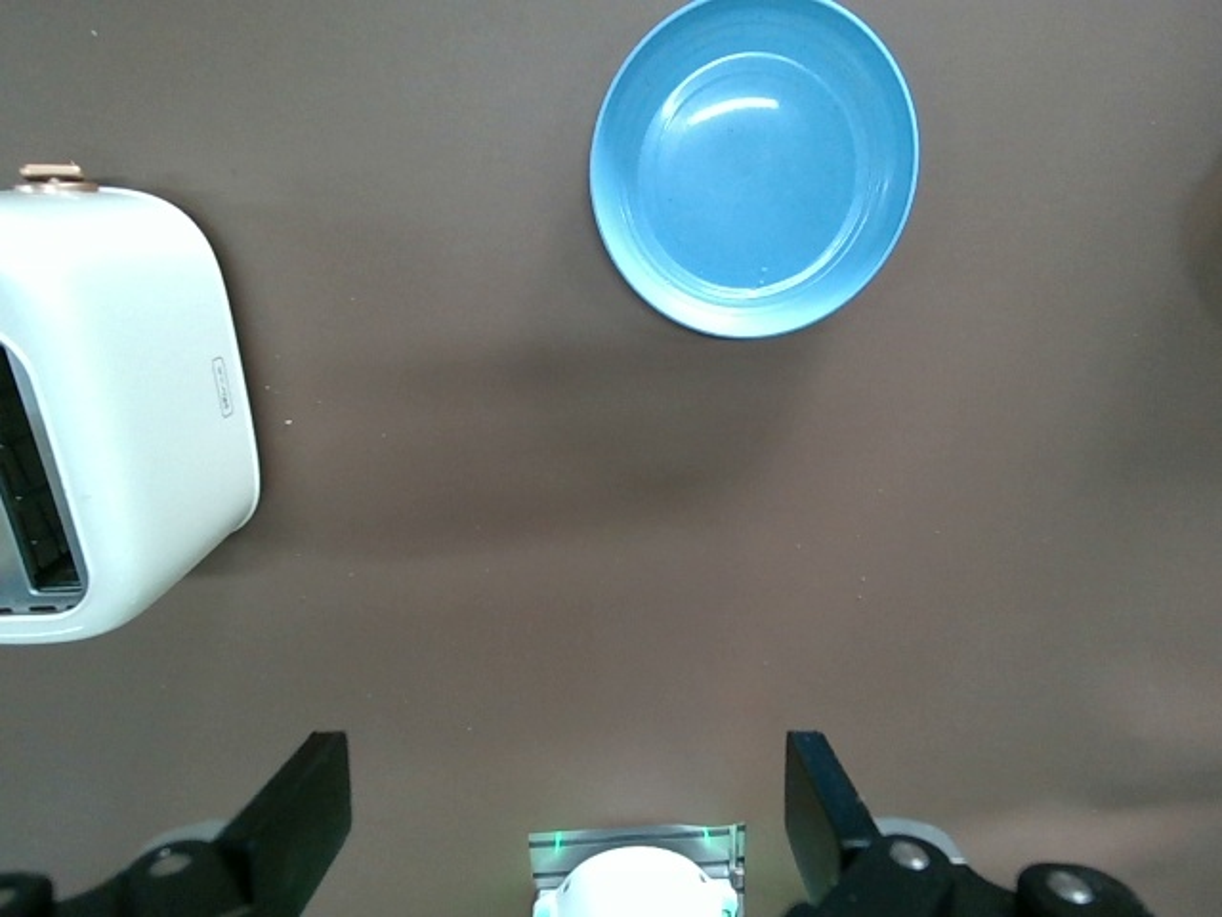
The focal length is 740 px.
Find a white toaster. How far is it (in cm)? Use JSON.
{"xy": [128, 463], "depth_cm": 36.9}
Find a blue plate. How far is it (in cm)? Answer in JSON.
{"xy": [753, 157], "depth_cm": 45.8}
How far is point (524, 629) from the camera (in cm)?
58.0
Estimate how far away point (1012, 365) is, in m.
0.52
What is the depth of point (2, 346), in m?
0.33
